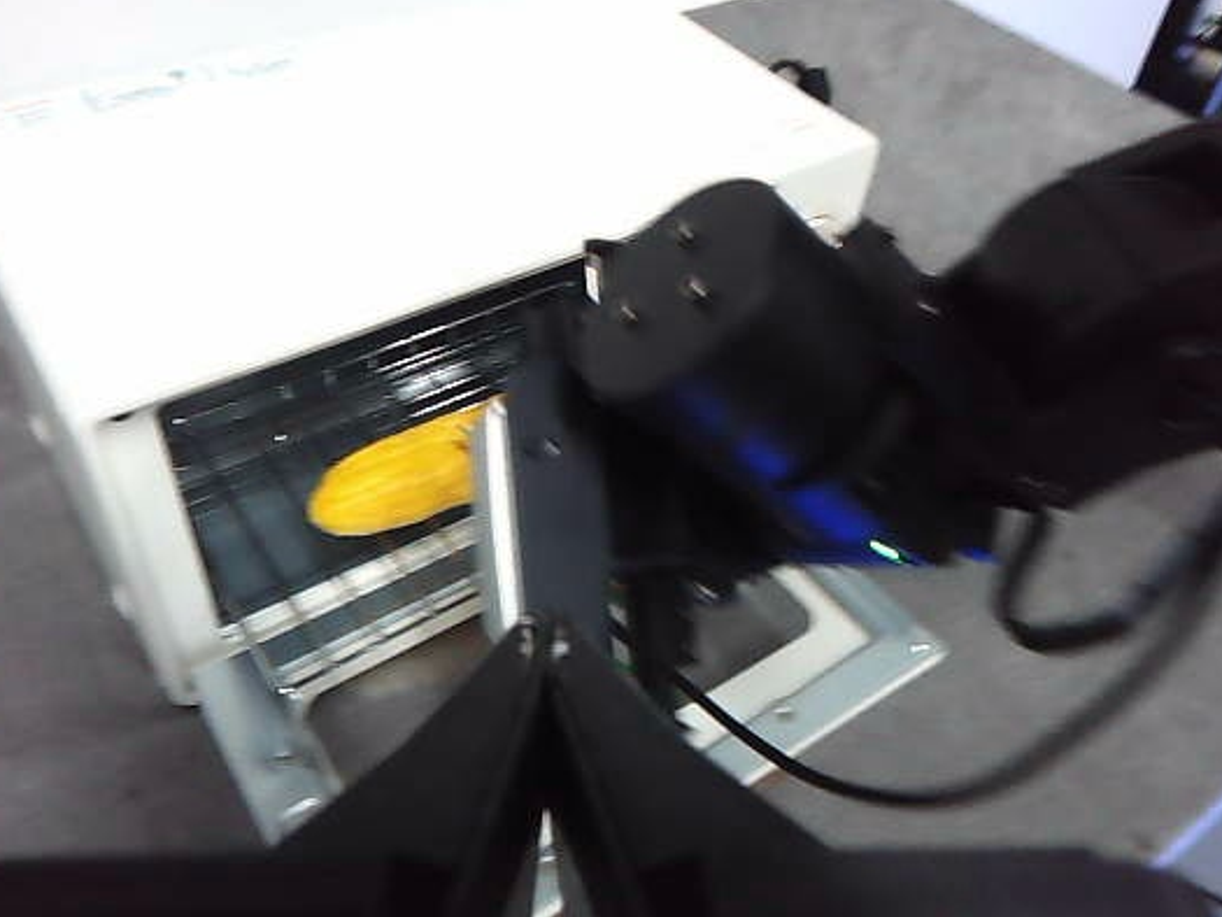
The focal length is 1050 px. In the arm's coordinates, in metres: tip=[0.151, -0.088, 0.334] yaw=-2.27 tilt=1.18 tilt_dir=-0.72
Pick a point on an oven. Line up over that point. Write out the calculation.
Oven: pixel (366, 157)
Spot straight below the gripper: below the picture
Offset right in the picture ~ -0.069 m
Offset up in the picture ~ 0.325 m
Picture right, in the arm's axes = (cos(yaw), sin(yaw)) = (cos(-2.27), sin(-2.27)) = (-0.644, -0.765)
Picture up, in the arm's axes = (-sin(yaw), cos(yaw)) = (0.765, -0.644)
Move = offset right * picture right + offset up * picture up = -0.069 * (-0.644, -0.765) + 0.325 * (0.765, -0.644) = (0.293, -0.157) m
New position = tip + move = (0.151, -0.088) + (0.293, -0.157) = (0.444, -0.245) m
Length of the move = sqrt(0.293**2 + (-0.157)**2) = 0.332 m
Already lined up (within 0.02 m)? 0.332 >= 0.02, so no
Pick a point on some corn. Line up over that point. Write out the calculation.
Corn: pixel (392, 482)
Spot straight below the gripper: below the picture
Offset right in the picture ~ -0.056 m
Offset up in the picture ~ 0.235 m
Picture right, in the arm's axes = (cos(yaw), sin(yaw)) = (cos(-2.27), sin(-2.27)) = (-0.644, -0.765)
Picture up, in the arm's axes = (-sin(yaw), cos(yaw)) = (0.765, -0.644)
Move = offset right * picture right + offset up * picture up = -0.056 * (-0.644, -0.765) + 0.235 * (0.765, -0.644) = (0.216, -0.108) m
New position = tip + move = (0.151, -0.088) + (0.216, -0.108) = (0.367, -0.196) m
Length of the move = sqrt(0.216**2 + (-0.108)**2) = 0.241 m
Already lined up (within 0.02 m)? 0.241 >= 0.02, so no
